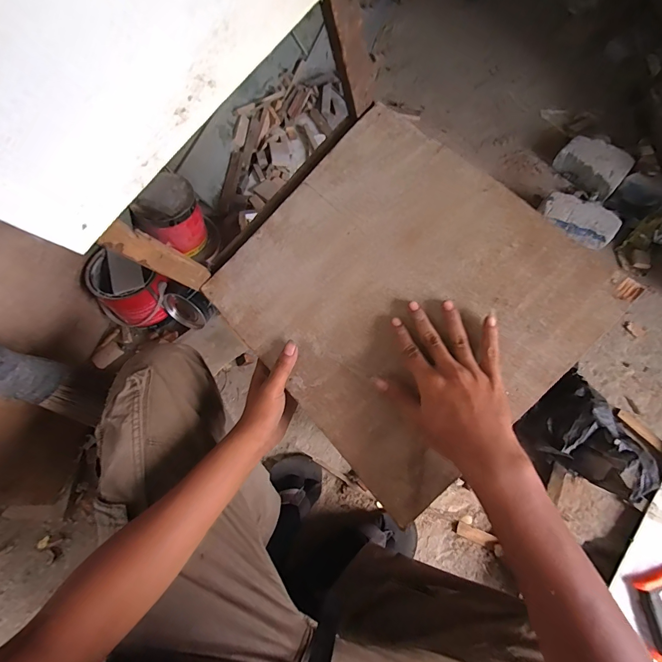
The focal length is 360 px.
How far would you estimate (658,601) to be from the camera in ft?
2.123

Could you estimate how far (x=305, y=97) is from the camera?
1263 mm

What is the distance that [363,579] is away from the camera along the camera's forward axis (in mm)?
577

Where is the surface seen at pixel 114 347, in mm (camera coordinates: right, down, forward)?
(-519, 40, 867)

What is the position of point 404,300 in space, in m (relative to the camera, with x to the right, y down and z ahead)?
(0.083, -0.034, 0.412)

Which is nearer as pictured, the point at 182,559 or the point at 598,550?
the point at 182,559

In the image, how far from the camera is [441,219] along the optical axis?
0.424 meters

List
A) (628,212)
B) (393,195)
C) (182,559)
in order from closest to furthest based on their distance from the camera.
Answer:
1. (182,559)
2. (393,195)
3. (628,212)

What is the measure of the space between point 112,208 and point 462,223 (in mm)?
356

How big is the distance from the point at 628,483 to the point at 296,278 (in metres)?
0.715

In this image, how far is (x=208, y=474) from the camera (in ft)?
1.296

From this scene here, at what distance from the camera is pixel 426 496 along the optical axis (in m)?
0.373

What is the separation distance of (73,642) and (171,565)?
89 millimetres

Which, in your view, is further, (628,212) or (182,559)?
(628,212)

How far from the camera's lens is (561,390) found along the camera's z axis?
762 millimetres

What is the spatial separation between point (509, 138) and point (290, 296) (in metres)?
1.198

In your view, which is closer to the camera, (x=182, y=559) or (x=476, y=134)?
(x=182, y=559)

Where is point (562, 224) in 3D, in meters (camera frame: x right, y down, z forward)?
(0.654, -0.299, 1.020)

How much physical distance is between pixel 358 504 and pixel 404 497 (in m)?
0.429

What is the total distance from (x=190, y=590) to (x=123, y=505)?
12.1 centimetres

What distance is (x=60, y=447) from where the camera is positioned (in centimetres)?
70.2

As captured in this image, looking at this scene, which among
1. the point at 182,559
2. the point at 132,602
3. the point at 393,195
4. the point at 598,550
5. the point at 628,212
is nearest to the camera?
the point at 132,602

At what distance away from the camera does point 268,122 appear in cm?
116.7
